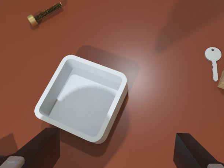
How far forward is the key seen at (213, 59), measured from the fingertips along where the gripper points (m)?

0.180

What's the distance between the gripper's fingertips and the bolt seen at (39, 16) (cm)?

30.7

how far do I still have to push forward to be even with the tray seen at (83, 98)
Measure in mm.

167

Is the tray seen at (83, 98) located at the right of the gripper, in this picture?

Nope.

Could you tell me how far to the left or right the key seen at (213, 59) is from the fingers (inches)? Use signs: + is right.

+5.7

